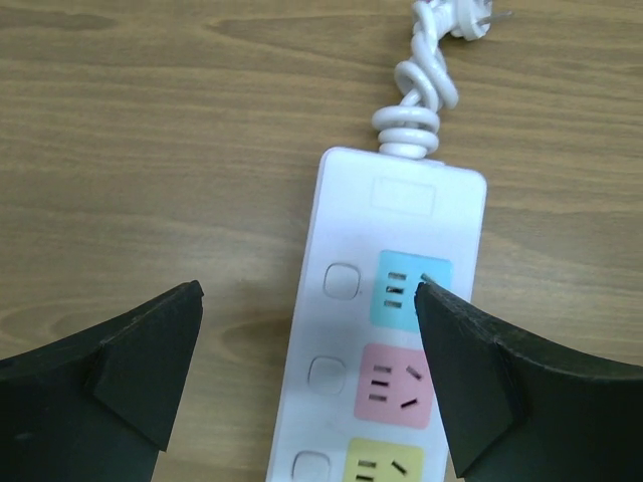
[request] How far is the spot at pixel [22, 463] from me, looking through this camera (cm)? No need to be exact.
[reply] 7
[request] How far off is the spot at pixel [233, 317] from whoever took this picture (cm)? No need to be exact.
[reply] 20
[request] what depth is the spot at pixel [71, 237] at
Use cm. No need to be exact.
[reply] 20
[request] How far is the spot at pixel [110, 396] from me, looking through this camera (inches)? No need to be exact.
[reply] 3
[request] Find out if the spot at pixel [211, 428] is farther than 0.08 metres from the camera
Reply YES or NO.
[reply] YES
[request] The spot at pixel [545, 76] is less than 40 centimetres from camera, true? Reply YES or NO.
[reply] YES
